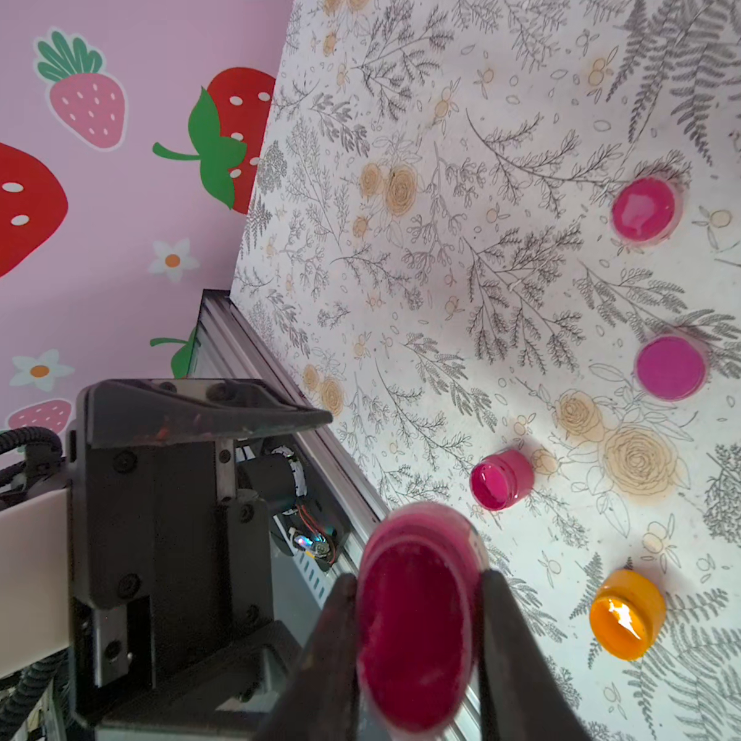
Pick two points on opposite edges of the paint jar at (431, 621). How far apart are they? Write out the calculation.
True size ≈ 2.4 cm
Edge pixels: (356, 614), (479, 627)
Apparent size = √((479 - 356)² + (627 - 614)²) = 124 px
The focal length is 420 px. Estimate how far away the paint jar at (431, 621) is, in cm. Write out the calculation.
Depth = focal length · true size / apparent size = 420 · 2.4 / 124 = 8.1 cm
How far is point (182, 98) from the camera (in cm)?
47.2
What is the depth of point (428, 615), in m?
0.081
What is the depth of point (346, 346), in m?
0.409
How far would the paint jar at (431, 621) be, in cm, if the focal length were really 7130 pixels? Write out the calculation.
Depth = focal length · true size / apparent size = 7130 · 2.4 / 124 = 138.0 cm
